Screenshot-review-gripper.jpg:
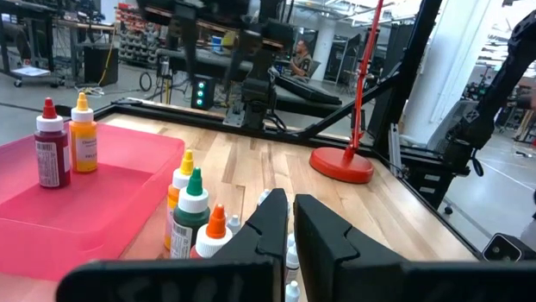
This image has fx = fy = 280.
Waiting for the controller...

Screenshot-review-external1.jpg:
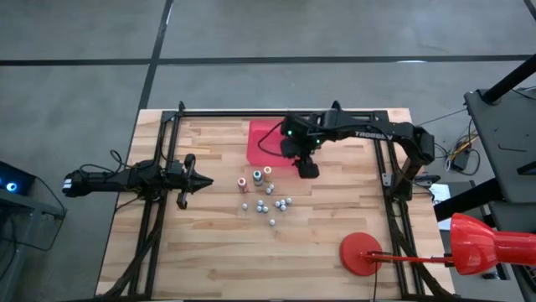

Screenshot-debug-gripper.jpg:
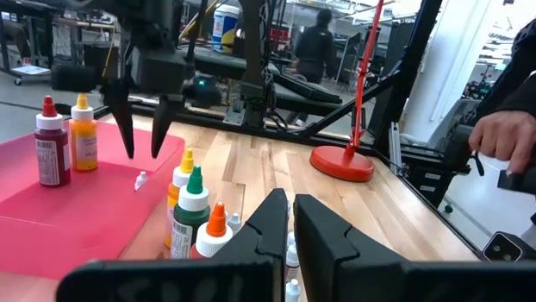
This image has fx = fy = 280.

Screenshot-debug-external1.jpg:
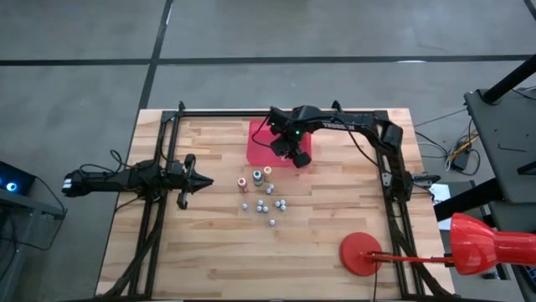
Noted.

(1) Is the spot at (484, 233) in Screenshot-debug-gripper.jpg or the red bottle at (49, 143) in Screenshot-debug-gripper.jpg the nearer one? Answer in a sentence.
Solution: That would be the red bottle at (49, 143) in Screenshot-debug-gripper.jpg.
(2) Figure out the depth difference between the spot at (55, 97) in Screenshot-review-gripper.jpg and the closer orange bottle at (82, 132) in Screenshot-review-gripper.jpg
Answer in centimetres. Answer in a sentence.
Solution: It's 260.1 cm deeper.
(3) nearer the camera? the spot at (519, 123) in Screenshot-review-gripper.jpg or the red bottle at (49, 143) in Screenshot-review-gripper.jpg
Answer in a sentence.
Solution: The red bottle at (49, 143) in Screenshot-review-gripper.jpg is closest.
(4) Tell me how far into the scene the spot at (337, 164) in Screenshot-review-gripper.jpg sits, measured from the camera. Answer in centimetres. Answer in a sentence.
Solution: The camera is 59.7 cm from the spot at (337, 164) in Screenshot-review-gripper.jpg.
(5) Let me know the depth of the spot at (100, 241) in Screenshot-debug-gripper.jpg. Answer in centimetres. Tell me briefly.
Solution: 26.2 cm.
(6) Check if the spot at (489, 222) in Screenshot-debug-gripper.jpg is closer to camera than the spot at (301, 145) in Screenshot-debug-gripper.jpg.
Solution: no
